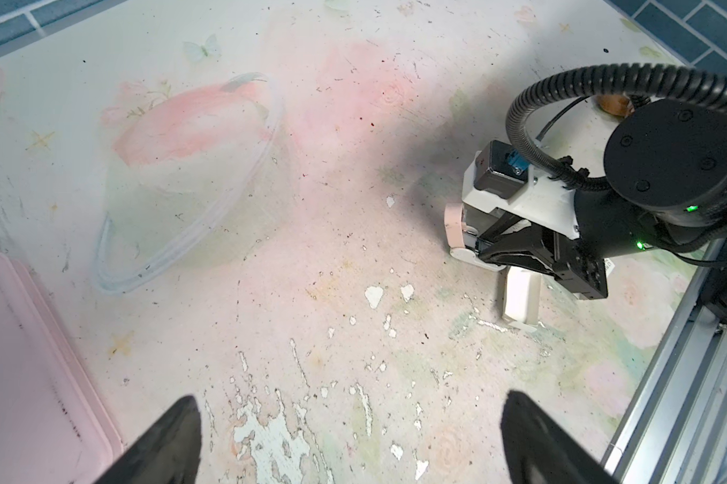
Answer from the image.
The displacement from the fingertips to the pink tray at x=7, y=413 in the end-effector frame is 24.9 cm to the left, 16.0 cm down and 11.2 cm forward.
